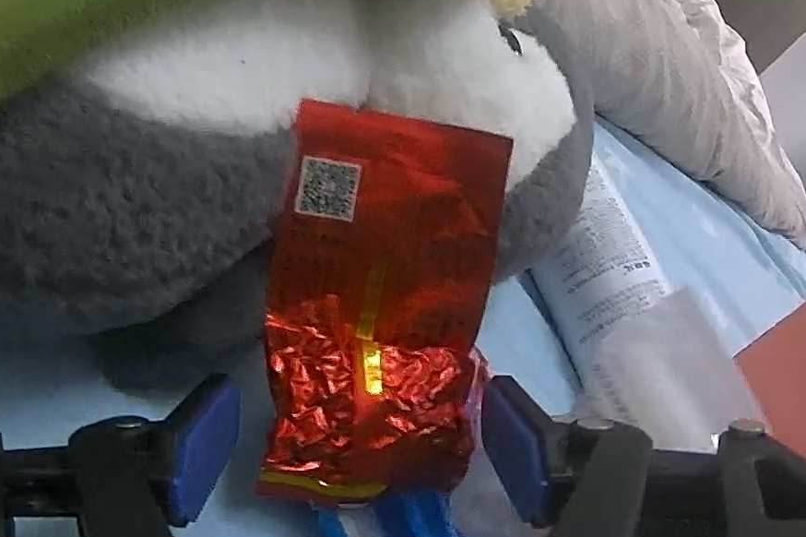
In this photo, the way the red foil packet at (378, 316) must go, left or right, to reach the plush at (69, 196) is left.
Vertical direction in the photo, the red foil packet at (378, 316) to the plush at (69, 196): up.
